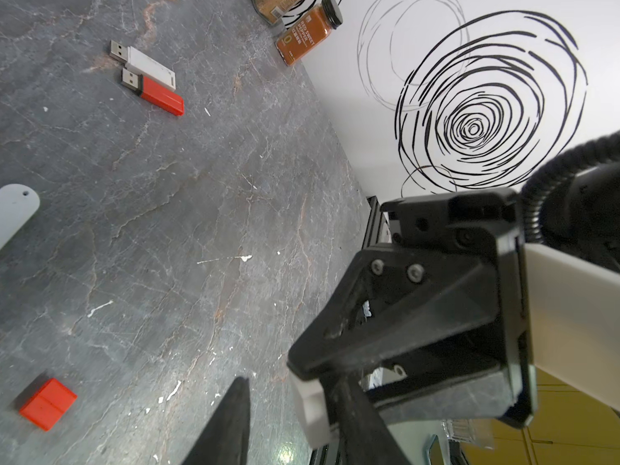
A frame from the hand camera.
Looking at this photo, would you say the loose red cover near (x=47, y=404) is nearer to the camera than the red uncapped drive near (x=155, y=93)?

Yep

